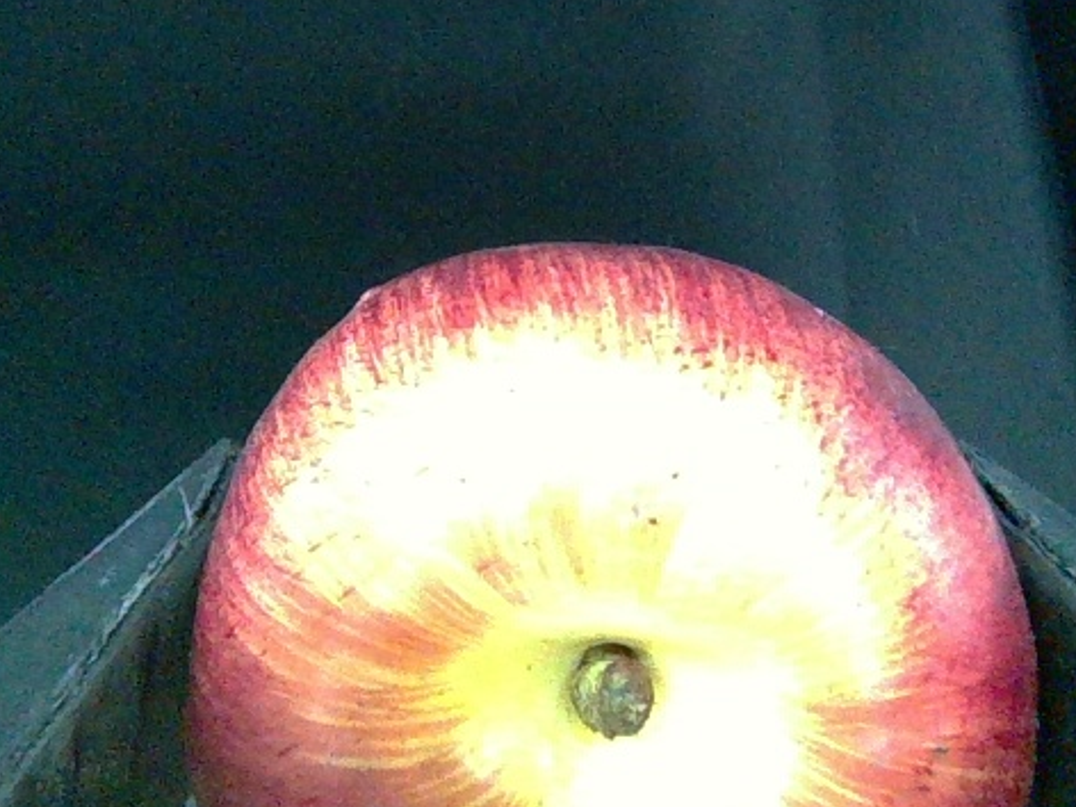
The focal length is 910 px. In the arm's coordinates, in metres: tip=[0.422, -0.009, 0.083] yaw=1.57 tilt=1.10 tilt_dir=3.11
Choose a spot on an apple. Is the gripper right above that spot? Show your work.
Apple: pixel (612, 609)
Going straight down, the gripper lands at: (591, 478)
Gap right in the picture ≈ -0.003 m
Gap up in the picture ≈ -0.019 m
Picture right, in the arm's axes = (cos(yaw), sin(yaw)) = (cos(1.57), sin(1.57)) = (0.001, 1.000)
Picture up, in the arm's axes = (-sin(yaw), cos(yaw)) = (-1.000, 0.001)
Move = gap right × picture right + gap up × picture up = -0.003 × (0.001, 1.000) + (-0.019) × (-1.000, 0.001) = (0.019, -0.003) m
Target = tip + move = (0.422, -0.009) + (0.019, -0.003) = (0.441, -0.012) m
Length of the move = √(0.019² + (-0.003)²) = 0.019 m
Lined up (within 0.02 m)? 0.019 < 0.02, so yes
